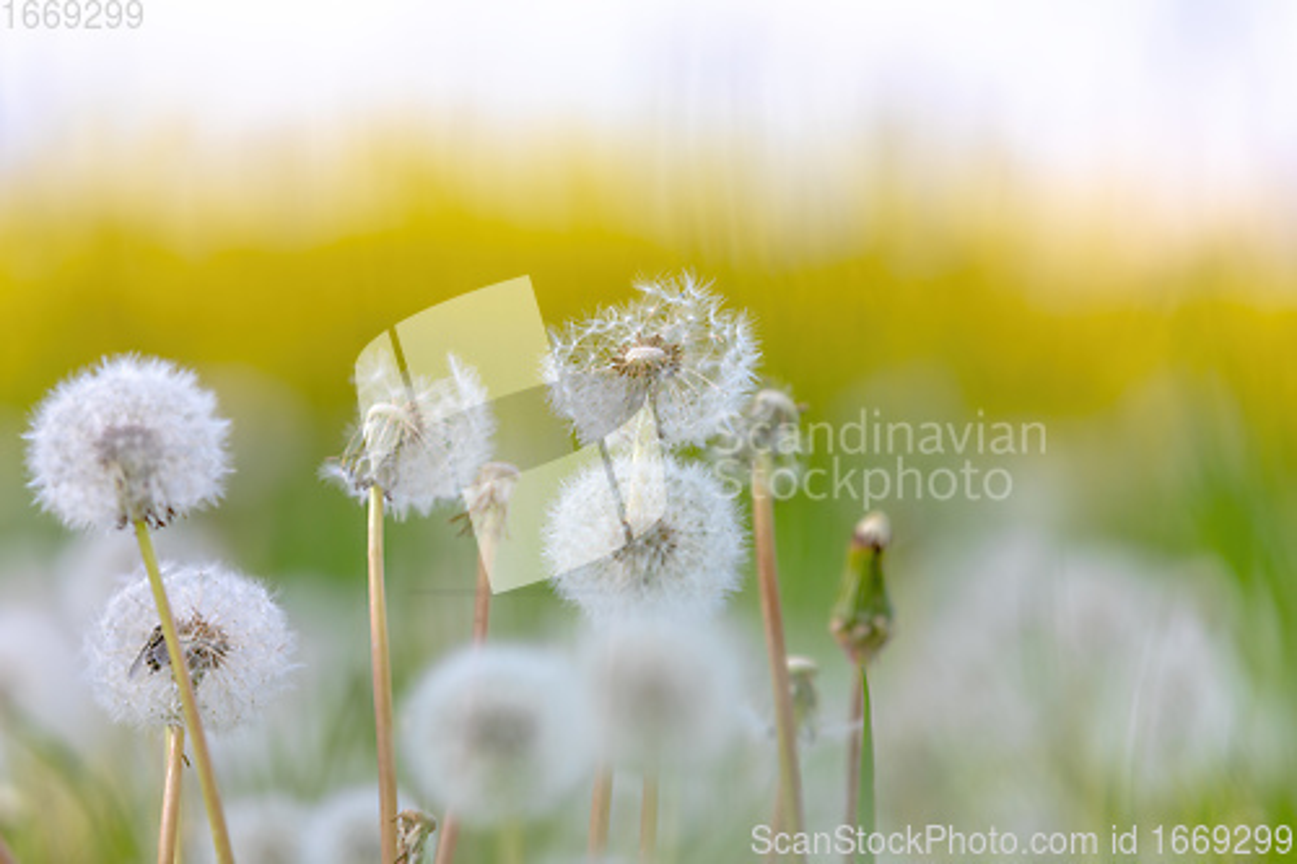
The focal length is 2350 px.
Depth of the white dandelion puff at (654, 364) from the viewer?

0.523 meters

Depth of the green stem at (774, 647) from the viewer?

0.475 meters

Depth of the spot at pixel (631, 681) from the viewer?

0.528 meters

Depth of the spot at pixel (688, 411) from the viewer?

0.523 meters

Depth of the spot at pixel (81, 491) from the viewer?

0.483 meters

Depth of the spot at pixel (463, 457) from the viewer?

0.523 meters

